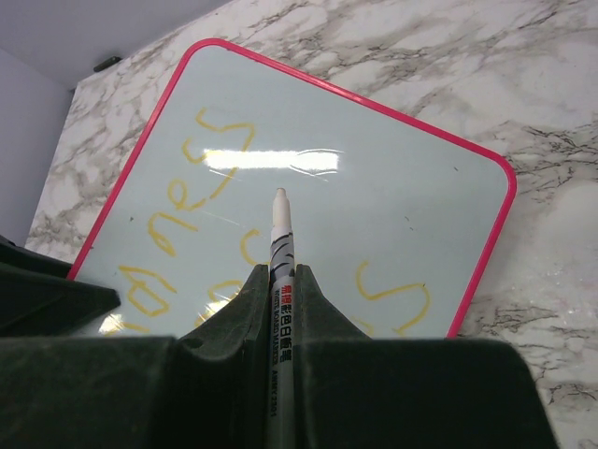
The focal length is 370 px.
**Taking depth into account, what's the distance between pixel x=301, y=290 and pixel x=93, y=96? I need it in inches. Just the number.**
31.8

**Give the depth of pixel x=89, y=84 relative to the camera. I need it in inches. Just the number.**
30.4

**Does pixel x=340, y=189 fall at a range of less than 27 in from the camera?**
Yes.

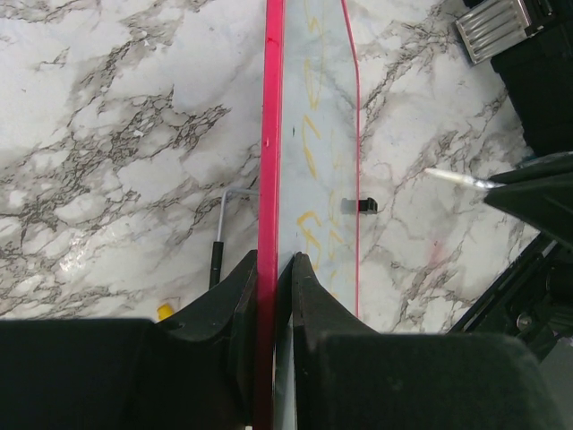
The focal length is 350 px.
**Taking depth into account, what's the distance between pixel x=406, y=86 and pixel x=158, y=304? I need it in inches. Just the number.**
15.1

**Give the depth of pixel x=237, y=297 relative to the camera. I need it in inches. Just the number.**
3.7

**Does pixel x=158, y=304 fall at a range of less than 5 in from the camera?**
No.

